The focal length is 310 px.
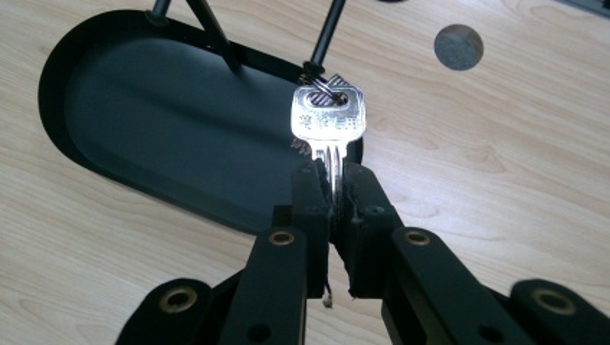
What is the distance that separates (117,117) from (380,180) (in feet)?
0.85

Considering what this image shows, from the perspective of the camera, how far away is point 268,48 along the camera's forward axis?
30.9 cm

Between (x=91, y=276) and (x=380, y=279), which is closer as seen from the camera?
(x=380, y=279)

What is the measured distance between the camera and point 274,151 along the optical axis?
0.29 meters

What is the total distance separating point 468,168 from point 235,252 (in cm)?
23.2

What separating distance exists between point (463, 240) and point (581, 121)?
0.17 meters

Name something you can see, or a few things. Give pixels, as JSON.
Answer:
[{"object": "rack peg", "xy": [325, 39]}]

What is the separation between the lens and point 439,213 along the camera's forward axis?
0.29 metres

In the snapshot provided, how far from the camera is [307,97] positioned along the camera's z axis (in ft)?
0.39

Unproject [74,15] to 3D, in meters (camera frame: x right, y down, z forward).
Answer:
(-0.235, -0.160, 0.316)

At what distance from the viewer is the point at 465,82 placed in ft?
1.00

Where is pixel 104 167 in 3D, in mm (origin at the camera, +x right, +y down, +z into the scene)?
(-190, -4, 295)

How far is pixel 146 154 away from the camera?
0.30m

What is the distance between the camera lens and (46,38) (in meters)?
0.31

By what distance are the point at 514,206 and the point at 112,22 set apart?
1.383 feet

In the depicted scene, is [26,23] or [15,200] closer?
[15,200]

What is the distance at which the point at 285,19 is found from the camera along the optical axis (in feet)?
1.02

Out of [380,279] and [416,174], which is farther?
[416,174]
